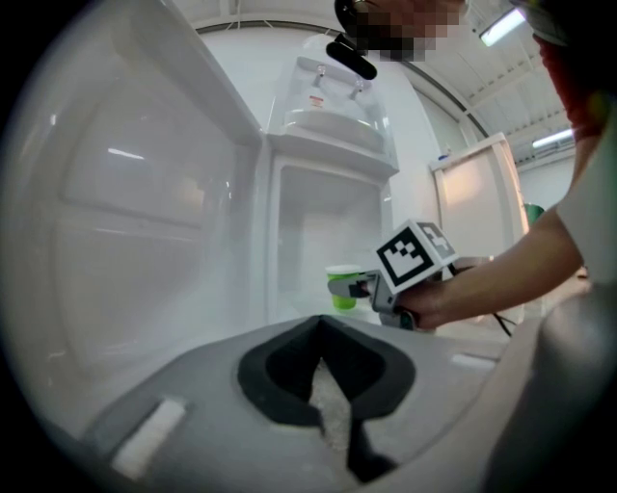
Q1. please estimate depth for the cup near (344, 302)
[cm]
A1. I'd say 23.9 cm.

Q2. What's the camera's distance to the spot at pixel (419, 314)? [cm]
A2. Its depth is about 14.6 cm.

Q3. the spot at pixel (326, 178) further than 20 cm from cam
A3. yes

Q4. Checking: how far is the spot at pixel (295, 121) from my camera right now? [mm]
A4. That's 209 mm.

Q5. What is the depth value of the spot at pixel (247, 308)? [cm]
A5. It's 17.5 cm away.

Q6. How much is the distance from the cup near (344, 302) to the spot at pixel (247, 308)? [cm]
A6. About 15.6 cm.

